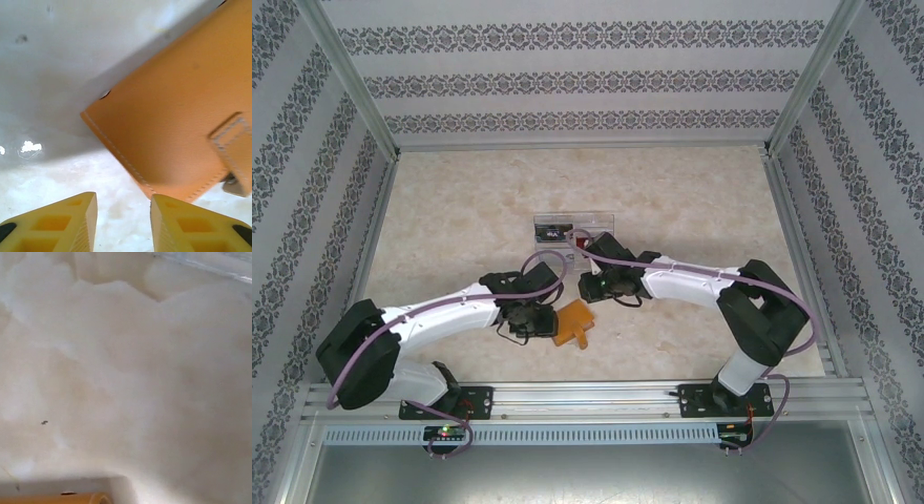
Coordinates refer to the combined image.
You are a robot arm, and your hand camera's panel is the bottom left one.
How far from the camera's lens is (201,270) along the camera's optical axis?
0.120 meters

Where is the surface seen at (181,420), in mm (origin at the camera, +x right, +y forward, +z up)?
(19, 123, -15)

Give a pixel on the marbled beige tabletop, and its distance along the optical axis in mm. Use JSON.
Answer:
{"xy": [106, 374], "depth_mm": 133}

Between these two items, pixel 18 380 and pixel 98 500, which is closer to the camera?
pixel 98 500

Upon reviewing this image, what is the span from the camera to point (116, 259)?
0.131 metres

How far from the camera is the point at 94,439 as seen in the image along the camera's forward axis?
13.5 centimetres

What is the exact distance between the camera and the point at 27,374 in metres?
0.146

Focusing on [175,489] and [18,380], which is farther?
[18,380]

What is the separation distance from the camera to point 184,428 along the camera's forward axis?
12.2 cm

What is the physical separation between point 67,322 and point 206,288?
0.054 meters

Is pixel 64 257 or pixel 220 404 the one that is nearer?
pixel 220 404

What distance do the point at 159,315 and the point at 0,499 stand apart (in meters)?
0.097

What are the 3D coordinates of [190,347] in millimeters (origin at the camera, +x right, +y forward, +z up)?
(22, 122, 10)

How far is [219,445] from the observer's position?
0.388 ft

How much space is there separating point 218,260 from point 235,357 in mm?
32

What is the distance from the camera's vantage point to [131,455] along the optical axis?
0.424 ft

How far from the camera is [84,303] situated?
136 mm

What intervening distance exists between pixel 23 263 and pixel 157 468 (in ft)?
0.322
